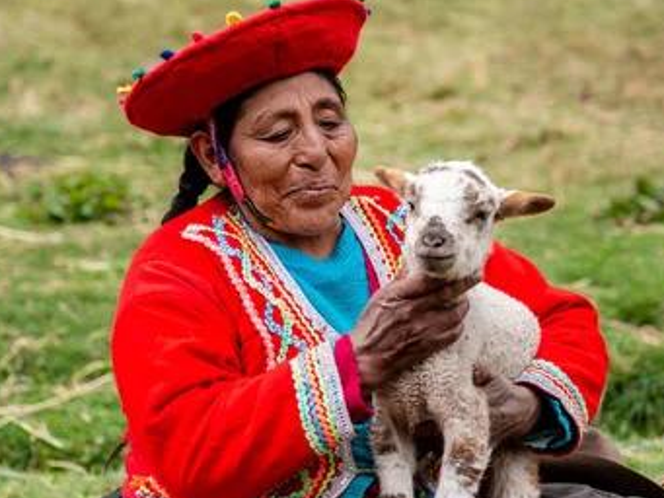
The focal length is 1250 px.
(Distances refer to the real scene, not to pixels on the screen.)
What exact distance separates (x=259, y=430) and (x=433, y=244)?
0.53 metres

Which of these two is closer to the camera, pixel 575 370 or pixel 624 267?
pixel 575 370

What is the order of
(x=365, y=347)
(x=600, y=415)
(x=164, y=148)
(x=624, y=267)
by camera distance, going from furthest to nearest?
(x=164, y=148) > (x=624, y=267) > (x=600, y=415) > (x=365, y=347)

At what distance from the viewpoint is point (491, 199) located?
271 cm

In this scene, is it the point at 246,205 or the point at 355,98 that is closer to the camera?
the point at 246,205

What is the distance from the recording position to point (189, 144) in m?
3.16

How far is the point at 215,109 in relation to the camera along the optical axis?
121 inches

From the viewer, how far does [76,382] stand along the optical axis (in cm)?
658

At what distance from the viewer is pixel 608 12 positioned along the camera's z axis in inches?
542

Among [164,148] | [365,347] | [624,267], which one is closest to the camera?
[365,347]

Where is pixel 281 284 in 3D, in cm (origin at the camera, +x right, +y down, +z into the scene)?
(-12, 9, 298)

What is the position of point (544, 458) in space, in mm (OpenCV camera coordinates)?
(546, 539, 3199)

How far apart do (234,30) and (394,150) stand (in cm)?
745

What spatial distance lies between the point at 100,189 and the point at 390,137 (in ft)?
8.56

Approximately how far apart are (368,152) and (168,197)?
66.6 inches

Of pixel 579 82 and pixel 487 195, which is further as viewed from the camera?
pixel 579 82

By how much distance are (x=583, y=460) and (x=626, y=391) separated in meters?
2.93

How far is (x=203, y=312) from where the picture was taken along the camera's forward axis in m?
2.85

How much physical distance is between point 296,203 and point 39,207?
667cm

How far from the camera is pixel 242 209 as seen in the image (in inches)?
121

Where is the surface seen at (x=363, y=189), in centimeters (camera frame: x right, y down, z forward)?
(8, -16, 338)

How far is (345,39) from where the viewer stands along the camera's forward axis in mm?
3055

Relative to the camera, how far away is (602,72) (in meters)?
11.9
